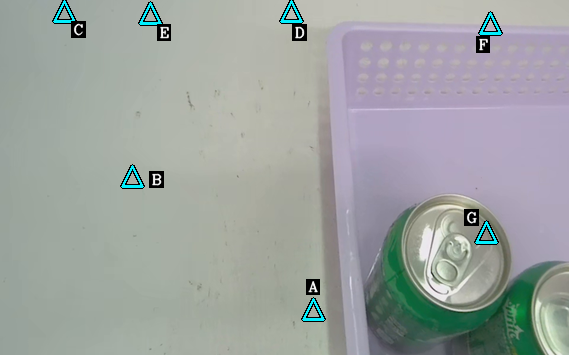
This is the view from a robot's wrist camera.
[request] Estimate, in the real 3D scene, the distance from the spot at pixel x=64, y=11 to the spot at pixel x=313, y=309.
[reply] around 34.7 centimetres
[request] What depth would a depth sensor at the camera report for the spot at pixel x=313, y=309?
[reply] around 27.9 centimetres
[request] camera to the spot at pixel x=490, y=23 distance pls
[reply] around 40.1 centimetres
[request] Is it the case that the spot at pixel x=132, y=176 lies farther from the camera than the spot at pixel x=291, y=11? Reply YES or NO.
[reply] NO
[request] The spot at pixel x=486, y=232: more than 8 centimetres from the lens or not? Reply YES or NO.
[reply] YES
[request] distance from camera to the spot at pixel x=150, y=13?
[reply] around 41.5 centimetres
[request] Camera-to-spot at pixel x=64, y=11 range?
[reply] around 41.8 centimetres
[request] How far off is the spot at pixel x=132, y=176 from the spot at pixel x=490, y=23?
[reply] around 37.9 centimetres
